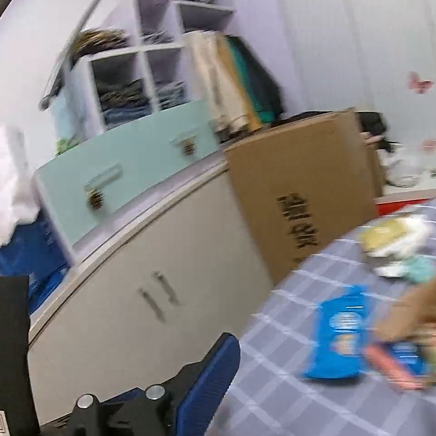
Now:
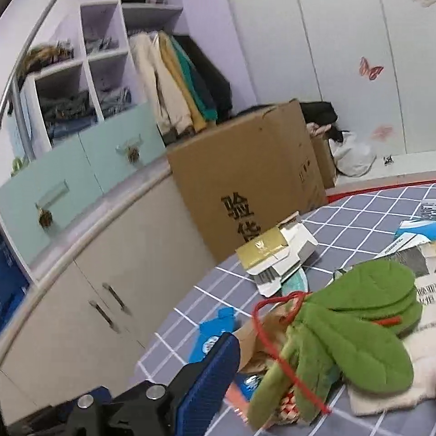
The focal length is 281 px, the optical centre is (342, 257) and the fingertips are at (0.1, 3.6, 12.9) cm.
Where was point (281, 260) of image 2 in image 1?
[408, 244]
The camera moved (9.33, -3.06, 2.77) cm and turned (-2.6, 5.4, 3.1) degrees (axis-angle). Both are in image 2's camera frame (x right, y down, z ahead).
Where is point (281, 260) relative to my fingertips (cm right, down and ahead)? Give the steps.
Match in image 1: (408, 244)
Lens distortion: small
Corrected for the turn = (408, 244) rotated by (2.6, -5.4, -3.1) degrees = (380, 229)
Parallax in x = 380 - 281 = 99 px
Pixels from centre = 380 - 342 = 38 px
Depth = (focal length * move right - pixels from centre * move ahead) / parallax = (281 * 9.33 - 38 * 2.77) / 99 = (2621.73 - 105.26) / 99 = 2516.47 / 99 = 25.4 cm
Right of the camera = (x - centre x) * depth / focal length = (281 - 342) * 25.4 / 281 = -5.5 cm
Down from the camera = (y - centre y) * depth / focal length = (260 - 257) * 25.4 / 281 = 0.3 cm
From the fingertips = (right, down, depth) - fingertips = (-5.5, 0.3, 25.4) - (0.1, 3.6, 12.9) = (-5.6, -3.3, 12.5) cm
Between the fingers? no
